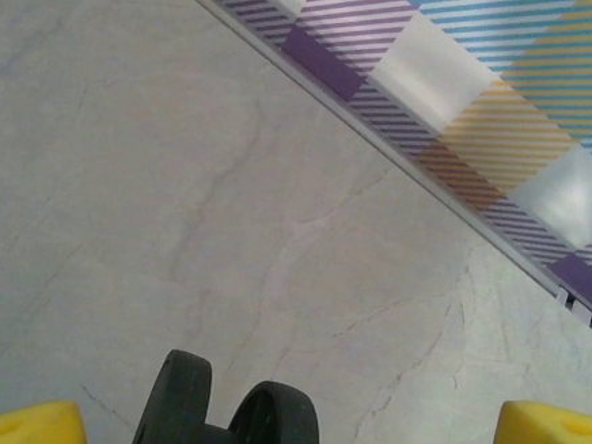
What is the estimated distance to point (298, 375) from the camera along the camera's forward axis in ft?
1.11

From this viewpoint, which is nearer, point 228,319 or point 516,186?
point 228,319

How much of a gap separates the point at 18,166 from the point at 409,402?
0.30 metres

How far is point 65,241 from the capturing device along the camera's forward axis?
32.0 centimetres

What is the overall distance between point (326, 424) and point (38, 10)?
357 millimetres

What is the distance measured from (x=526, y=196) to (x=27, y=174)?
427 mm

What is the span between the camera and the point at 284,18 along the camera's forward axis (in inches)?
20.37

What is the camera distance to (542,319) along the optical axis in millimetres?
447

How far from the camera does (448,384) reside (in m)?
0.38

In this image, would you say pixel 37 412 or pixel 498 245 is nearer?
pixel 37 412

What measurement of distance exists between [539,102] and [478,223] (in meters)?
0.12

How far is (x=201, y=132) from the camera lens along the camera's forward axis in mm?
397

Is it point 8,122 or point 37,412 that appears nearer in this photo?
point 37,412

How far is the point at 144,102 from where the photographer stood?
15.30 inches

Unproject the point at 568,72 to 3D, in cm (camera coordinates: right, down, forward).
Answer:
(21.3, -11.7, 42.0)

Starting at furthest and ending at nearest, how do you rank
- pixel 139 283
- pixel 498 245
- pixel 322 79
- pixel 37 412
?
pixel 322 79, pixel 498 245, pixel 139 283, pixel 37 412

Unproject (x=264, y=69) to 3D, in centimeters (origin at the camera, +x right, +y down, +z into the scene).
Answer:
(-2.7, -12.8, 45.1)

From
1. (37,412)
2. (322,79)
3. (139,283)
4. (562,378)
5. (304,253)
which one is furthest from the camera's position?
(322,79)

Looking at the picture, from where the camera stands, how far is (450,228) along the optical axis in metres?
0.45

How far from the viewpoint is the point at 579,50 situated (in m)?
0.41

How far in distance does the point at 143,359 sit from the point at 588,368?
0.36 meters

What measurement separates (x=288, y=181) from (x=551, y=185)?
0.25 meters

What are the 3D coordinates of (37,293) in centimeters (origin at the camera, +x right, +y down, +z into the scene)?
(-14.8, 4.1, 30.0)
